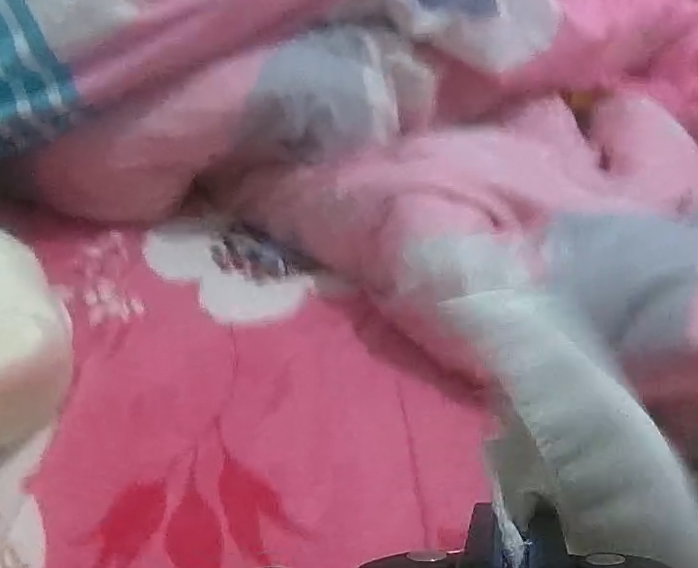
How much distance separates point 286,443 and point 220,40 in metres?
0.314

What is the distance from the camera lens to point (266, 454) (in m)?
0.451

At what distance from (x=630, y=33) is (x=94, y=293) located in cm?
69.3

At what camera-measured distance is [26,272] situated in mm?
438

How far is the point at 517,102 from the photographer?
78.0 cm

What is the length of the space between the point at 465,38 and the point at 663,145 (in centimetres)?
27.4

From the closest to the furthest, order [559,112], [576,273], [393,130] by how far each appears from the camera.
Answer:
[576,273], [393,130], [559,112]

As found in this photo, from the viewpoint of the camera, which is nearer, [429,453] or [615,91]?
[429,453]

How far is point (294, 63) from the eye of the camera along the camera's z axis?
588 mm

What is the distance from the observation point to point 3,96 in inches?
19.37

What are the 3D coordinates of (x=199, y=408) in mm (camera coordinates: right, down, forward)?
(-102, 81, 473)

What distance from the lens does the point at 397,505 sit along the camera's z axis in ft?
1.427

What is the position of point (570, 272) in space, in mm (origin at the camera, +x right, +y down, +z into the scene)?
(150, -9, 472)

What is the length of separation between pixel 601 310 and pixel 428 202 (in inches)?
6.12

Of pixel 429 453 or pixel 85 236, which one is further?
pixel 85 236

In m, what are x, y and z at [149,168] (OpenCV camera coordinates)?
(-0.170, -0.097, 0.587)

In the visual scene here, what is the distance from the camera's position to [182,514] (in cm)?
39.9

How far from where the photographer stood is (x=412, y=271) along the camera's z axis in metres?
0.517

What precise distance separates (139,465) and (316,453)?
11.6 centimetres

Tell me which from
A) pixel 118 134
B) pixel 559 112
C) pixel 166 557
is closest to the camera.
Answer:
pixel 166 557

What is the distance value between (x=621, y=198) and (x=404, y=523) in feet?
1.199

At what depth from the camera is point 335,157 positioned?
0.615m

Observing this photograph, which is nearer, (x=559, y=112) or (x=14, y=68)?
(x=14, y=68)
